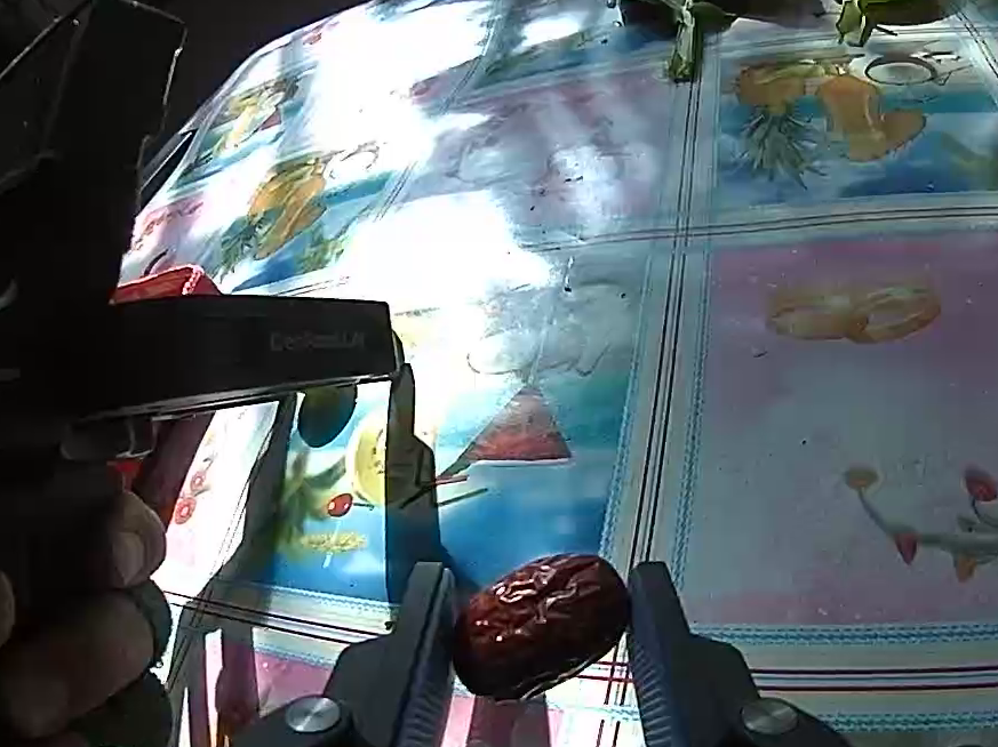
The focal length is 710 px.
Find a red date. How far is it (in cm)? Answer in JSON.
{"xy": [558, 612], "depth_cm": 11.0}
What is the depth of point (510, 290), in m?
0.25
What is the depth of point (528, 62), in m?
0.37
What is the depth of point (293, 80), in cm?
50.7
